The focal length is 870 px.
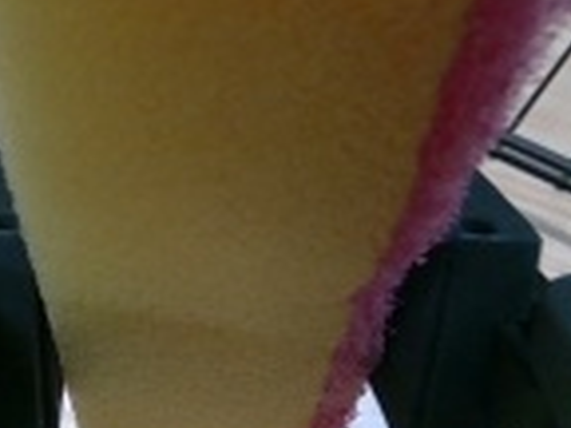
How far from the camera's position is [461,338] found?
8.3cm

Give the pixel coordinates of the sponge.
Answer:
(247, 17)

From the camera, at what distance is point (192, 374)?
0.262 ft

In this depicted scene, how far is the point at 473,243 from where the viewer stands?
0.080 m

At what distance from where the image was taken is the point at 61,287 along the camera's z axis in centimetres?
6.6
